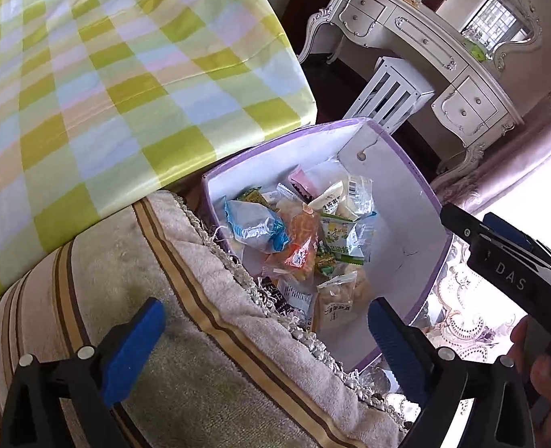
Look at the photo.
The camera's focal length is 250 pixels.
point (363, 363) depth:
0.20 m.
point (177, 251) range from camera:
0.14 m.
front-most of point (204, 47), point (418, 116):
Point (204, 47).
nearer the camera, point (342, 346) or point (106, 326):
Point (106, 326).
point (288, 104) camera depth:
0.27 m.
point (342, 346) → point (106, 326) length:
0.27 m.
